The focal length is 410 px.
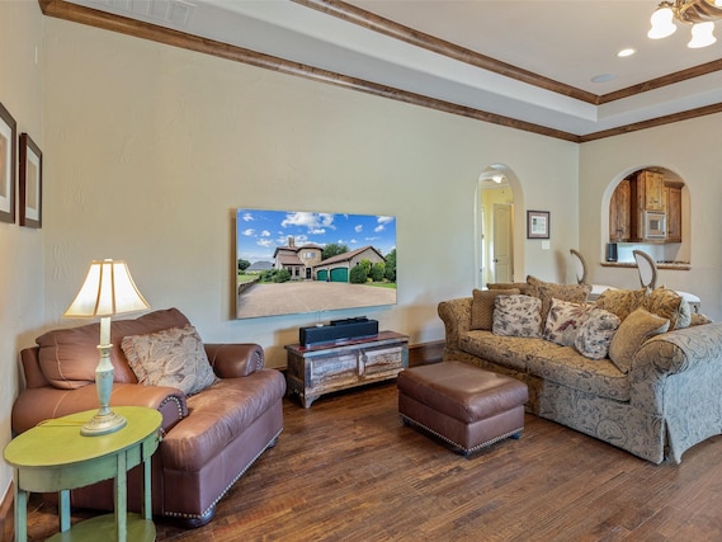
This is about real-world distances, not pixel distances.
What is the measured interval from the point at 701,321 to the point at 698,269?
8.83ft

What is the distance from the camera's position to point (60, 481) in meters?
1.50

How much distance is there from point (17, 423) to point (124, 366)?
50 cm

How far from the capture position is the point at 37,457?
1.52 m

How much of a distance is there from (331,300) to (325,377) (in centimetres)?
75

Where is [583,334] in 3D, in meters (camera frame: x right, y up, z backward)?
(1.66, -0.47, -3.01)

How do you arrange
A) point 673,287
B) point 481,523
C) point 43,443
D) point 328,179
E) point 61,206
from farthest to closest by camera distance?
point 673,287 > point 328,179 > point 61,206 > point 481,523 > point 43,443

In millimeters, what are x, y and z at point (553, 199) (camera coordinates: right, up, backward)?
(2707, 996, -5670)

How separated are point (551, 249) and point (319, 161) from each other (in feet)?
12.0

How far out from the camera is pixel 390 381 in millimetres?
3988

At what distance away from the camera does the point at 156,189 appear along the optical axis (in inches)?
126

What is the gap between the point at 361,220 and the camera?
4.00 metres

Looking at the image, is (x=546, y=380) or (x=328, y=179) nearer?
(x=546, y=380)

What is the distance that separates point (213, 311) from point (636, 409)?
3.08 metres

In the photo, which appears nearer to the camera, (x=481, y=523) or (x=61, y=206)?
(x=481, y=523)

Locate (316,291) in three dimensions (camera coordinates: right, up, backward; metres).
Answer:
(-0.40, -0.19, -3.79)

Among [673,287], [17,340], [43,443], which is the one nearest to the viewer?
[43,443]

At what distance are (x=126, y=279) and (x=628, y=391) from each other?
114 inches

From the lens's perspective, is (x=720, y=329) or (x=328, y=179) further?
(x=328, y=179)

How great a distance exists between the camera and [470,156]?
15.9ft

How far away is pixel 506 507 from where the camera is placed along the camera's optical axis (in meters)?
2.04

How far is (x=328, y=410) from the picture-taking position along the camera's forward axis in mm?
3330

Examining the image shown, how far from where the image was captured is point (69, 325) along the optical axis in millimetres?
2960
